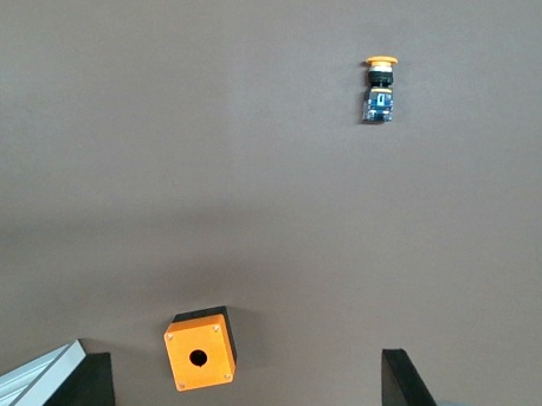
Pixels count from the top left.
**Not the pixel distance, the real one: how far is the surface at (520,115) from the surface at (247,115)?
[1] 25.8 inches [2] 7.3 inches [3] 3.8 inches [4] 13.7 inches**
4

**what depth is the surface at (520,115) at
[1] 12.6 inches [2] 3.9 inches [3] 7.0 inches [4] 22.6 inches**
4

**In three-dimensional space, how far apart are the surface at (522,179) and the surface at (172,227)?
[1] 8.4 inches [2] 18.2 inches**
2

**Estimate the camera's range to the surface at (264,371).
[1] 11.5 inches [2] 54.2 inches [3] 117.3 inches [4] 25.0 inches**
4

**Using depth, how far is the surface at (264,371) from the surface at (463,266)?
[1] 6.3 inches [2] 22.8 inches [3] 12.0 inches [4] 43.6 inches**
3

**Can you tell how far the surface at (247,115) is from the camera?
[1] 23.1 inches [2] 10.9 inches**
1

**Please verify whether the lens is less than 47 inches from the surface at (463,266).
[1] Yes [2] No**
1

